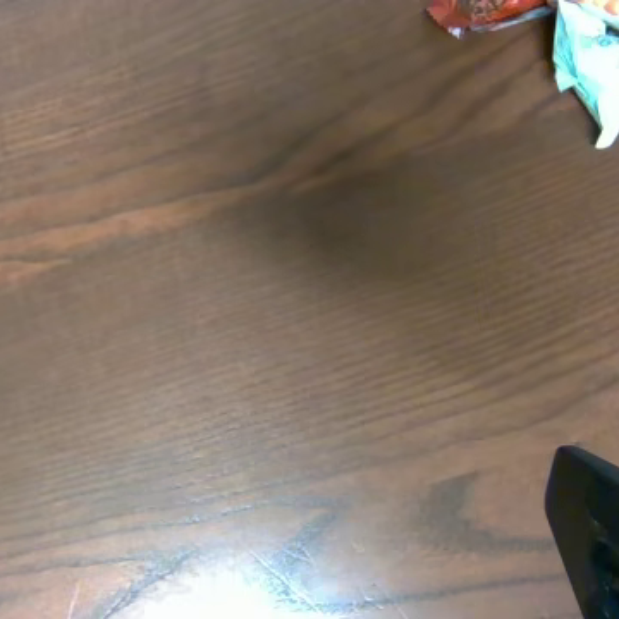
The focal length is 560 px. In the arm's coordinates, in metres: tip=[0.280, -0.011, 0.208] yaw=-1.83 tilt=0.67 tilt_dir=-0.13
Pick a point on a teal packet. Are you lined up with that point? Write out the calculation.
Teal packet: pixel (607, 61)
Going straight down, the gripper lands at: (291, 465)
Error right in the picture ≈ 0.170 m
Error up in the picture ≈ 0.210 m
Picture right, in the arm's axes = (cos(yaw), sin(yaw)) = (cos(-1.83), sin(-1.83)) = (-0.256, -0.967)
Picture up, in the arm's axes = (-sin(yaw), cos(yaw)) = (0.967, -0.256)
Move = error right × picture right + error up × picture up = 0.170 × (-0.256, -0.967) + 0.210 × (0.967, -0.256) = (0.160, -0.218) m
New position = tip + move = (0.280, -0.011) + (0.160, -0.218) = (0.440, -0.229) m
Distance to move = √(0.160² + (-0.218)²) = 0.270 m
Lined up (within 0.02 m)? 0.270 ≥ 0.02, so no
